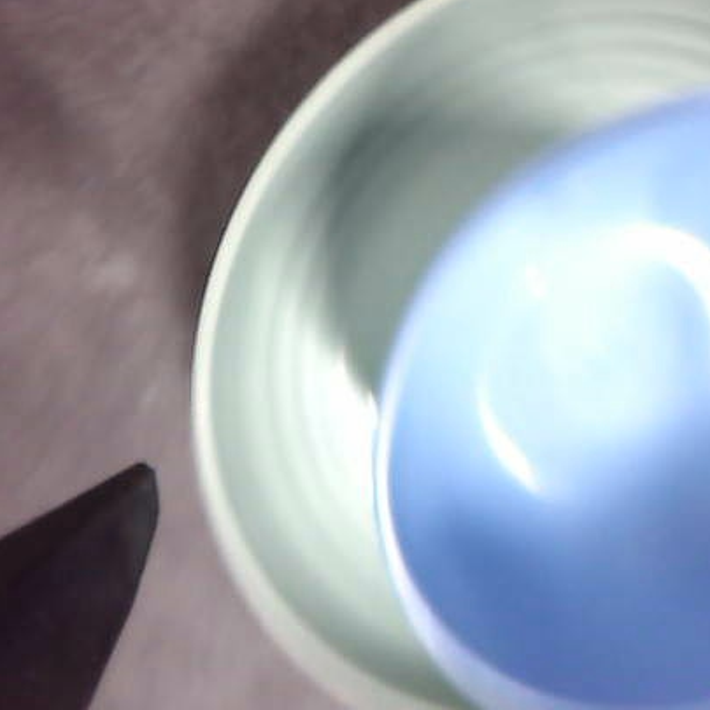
### Left/right offset of the plate at x=319, y=325 with respect to the end effector? Answer in centimetres. Reply in plain English.
My estimate is 3.2 cm left.

### From the tips of the fingers, how far forward along the approach axis is the plate at x=319, y=325? Answer in centimetres. Reply in plain English.
6.4 cm ahead.

### What is the depth gap between the gripper fingertips and the bowl at x=670, y=430, along the approach direction only? Answer in centimetres. Reply in plain English.
It's 7.9 cm.

### How big is the sideways gap from the hand to the bowl at x=670, y=430, and which way? Answer in centimetres. Reply in plain English.
Best guess: 5.6 cm right.

